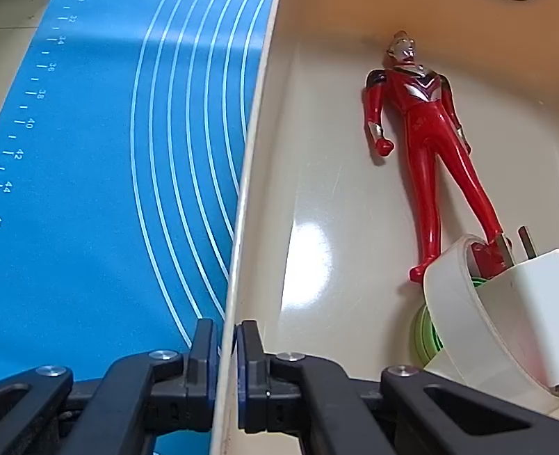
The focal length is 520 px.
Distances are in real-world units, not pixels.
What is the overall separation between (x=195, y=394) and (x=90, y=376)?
0.139 m

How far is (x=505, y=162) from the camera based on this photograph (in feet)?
0.918

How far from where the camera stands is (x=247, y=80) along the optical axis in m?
0.281

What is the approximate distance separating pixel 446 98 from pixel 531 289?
0.422 ft

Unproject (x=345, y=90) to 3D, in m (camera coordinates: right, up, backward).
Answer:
(0.038, 0.076, -0.282)

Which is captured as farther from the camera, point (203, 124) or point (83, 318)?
point (203, 124)

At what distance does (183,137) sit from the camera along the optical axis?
262mm

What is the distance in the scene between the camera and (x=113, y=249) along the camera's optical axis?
235 mm

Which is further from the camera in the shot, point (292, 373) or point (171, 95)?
point (171, 95)

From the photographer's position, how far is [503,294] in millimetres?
188

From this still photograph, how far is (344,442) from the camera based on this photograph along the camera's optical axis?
0.068 metres

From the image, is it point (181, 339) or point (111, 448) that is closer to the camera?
point (111, 448)

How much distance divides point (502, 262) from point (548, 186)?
97 mm

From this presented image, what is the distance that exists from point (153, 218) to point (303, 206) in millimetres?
73

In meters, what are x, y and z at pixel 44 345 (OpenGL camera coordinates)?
(-0.105, -0.054, -0.213)

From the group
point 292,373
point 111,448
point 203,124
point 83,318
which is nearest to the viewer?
point 111,448

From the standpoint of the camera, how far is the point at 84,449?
64mm

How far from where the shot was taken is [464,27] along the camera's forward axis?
0.274 metres

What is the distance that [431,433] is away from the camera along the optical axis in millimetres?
71

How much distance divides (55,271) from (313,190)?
13.1 cm

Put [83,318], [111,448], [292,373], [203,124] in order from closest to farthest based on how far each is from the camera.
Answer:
[111,448], [292,373], [83,318], [203,124]

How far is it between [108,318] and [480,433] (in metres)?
0.184

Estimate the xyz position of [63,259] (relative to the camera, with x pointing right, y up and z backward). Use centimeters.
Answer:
(-10.1, -1.6, -23.0)
